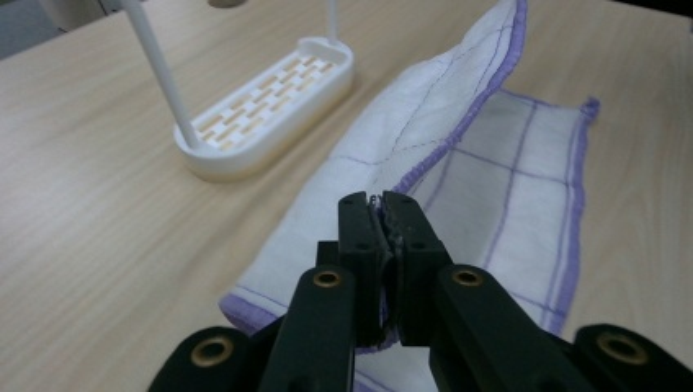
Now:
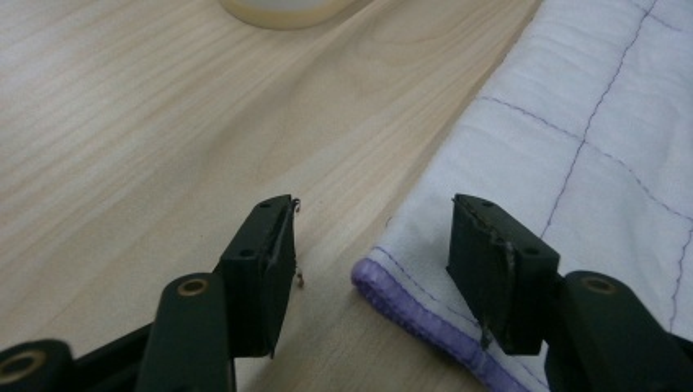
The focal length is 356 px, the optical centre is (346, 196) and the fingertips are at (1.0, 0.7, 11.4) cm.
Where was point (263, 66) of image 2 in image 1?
[218, 210]
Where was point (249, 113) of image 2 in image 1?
[208, 245]
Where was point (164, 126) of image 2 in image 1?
[153, 262]
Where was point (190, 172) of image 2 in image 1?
[170, 290]
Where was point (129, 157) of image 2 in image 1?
[131, 286]
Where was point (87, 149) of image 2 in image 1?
[103, 285]
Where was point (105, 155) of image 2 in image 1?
[115, 287]
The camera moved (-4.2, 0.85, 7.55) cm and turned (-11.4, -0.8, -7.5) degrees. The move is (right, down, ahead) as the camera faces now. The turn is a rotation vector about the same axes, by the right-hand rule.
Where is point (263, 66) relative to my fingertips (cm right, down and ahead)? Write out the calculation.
Same point in image 1: (218, 210)
Lens distortion: small
Without the rotation = (218, 210) rotated by (11.4, 0.8, 7.5) degrees = (225, 122)
Parallax in y = 122 − 66 = 56 px
Pixels from centre = 122 − 196 = -74 px
Depth = (focal length × move down − pixels from centre × move ahead) ÷ parallax = (356 × 0.85 − (-74) × 7.55) ÷ 56 = (302.6 − (-558.7)) ÷ 56 = 861.3 ÷ 56 = 15.4 cm
Right of the camera = (x − centre x) × depth ÷ focal length = (263 − 346) × 15.4 ÷ 356 = -3.6 cm
Down from the camera = (y − centre y) × depth ÷ focal length = (66 − 196) × 15.4 ÷ 356 = -5.6 cm
Offset = (right, down, depth) − fingertips = (-3.6, -5.6, 15.4) − (1.0, 0.7, 11.4) = (-4.6, -6.3, 4.0) cm
Is that point where the fingertips would close? no
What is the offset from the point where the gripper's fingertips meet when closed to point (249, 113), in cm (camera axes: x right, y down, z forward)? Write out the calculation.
Same point in image 1: (208, 245)
Lens distortion: small
Without the rotation = (208, 245) rotated by (11.4, 0.8, 7.5) degrees = (213, 156)
Parallax in y = 156 − 113 = 43 px
Pixels from centre = 156 − 196 = -40 px
Depth = (focal length × move down − pixels from centre × move ahead) ÷ parallax = (356 × 0.85 − (-40) × 7.55) ÷ 43 = (302.6 − (-302)) ÷ 43 = 604.6 ÷ 43 = 14.1 cm
Right of the camera = (x − centre x) × depth ÷ focal length = (249 − 346) × 14.1 ÷ 356 = -3.8 cm
Down from the camera = (y − centre y) × depth ÷ focal length = (113 − 196) × 14.1 ÷ 356 = -3.3 cm
Offset = (right, down, depth) − fingertips = (-3.8, -3.3, 14.1) − (1.0, 0.7, 11.4) = (-4.8, -4.0, 2.7) cm
Is that point where the fingertips would close? no
